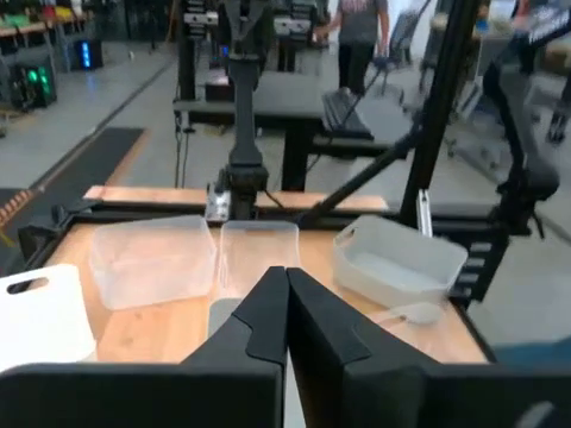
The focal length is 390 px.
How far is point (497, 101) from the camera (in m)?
0.885
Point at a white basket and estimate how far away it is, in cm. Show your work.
Location: (396, 265)
Endpoints: (333, 244), (450, 286)
Apparent span = √((450 - 333)² + (286 - 244)²) = 124 px
Actual span ≈ 21.9 cm
Distance = focal length × actual span / apparent span = 390 × 21.9 / 124 = 68.9 cm
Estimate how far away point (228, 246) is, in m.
0.746
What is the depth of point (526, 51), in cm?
88.0
